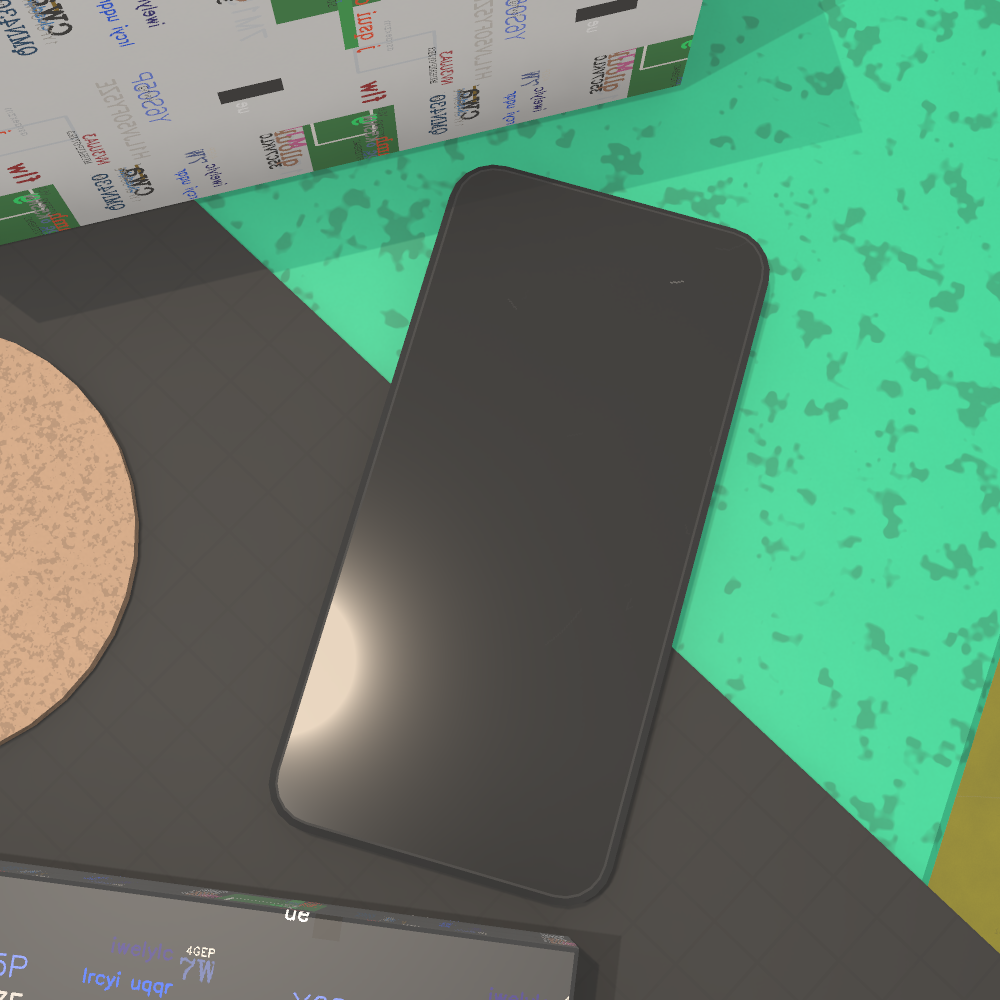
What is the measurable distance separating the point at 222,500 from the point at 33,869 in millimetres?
85

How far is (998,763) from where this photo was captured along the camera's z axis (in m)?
1.193

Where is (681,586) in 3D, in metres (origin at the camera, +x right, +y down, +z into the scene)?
(0.038, 0.018, 0.342)

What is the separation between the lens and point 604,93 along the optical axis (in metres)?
0.367

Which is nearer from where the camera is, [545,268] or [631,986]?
[631,986]

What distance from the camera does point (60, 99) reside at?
308 millimetres

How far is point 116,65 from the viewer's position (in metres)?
0.301

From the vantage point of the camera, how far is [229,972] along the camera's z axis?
0.964ft

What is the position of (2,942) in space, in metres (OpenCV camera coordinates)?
(-0.089, 0.079, 0.295)

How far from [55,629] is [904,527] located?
18.1 centimetres

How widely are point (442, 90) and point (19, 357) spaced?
0.351ft

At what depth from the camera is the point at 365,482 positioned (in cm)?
34.6

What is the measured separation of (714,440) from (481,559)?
55mm

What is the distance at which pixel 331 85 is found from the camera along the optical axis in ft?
1.083

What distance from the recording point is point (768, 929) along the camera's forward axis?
0.336 meters

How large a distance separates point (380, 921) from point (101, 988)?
0.051 metres

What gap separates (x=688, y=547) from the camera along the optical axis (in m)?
0.344

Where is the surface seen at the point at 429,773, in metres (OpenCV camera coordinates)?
(-0.014, 0.055, 0.334)

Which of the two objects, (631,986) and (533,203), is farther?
(533,203)

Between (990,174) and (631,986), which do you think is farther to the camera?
(990,174)

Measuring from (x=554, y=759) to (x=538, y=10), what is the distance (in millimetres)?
149
